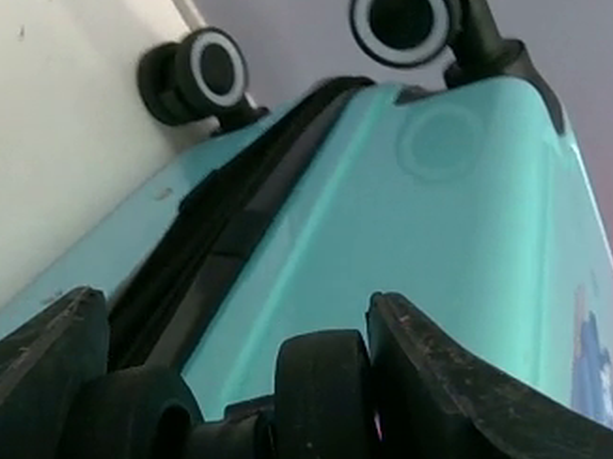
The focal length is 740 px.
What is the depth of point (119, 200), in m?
0.439
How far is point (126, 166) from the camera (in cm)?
44.9
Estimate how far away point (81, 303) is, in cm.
13.5
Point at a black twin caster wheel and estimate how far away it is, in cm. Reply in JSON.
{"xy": [192, 79], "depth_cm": 45.3}
